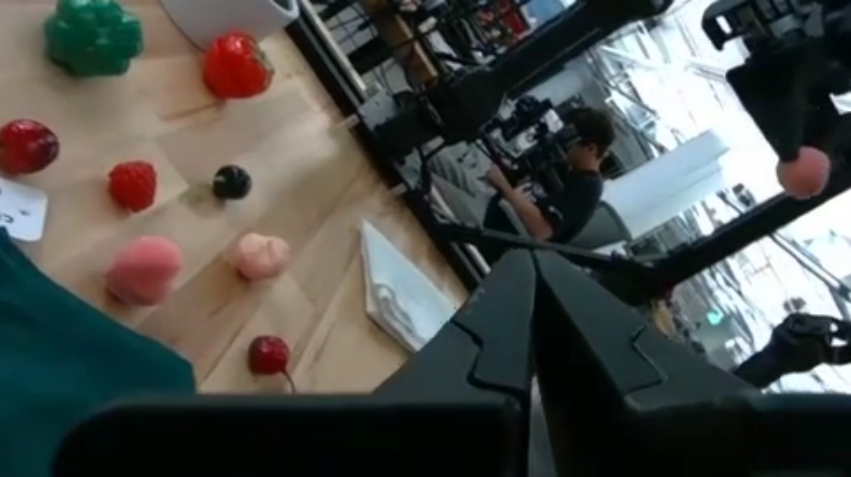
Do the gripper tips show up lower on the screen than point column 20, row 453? No.
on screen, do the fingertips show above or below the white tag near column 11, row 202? In the photo, the fingertips are below the white tag near column 11, row 202.
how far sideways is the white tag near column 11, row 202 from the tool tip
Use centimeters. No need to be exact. The lateral move that lines the hand up with the white tag near column 11, row 202 is 22 centimeters left.
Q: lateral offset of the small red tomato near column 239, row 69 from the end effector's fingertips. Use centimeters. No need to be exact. The arm's lateral step to align the jaws with the small red tomato near column 239, row 69 is 21 centimeters left.
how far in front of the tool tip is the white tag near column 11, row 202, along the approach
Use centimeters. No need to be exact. Measured along the approach axis, the fingertips are short of the white tag near column 11, row 202 by 13 centimeters.
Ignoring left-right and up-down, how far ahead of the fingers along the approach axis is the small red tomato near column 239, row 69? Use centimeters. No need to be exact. Measured along the approach axis, the fingertips are short of the small red tomato near column 239, row 69 by 36 centimeters.
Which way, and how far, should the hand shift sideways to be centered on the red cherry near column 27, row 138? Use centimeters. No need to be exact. Measured sideways from the fingers, the position of the red cherry near column 27, row 138 is 22 centimeters left.
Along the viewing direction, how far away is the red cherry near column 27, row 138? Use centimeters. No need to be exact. The camera's distance to the red cherry near column 27, row 138 comes out to 26 centimeters.
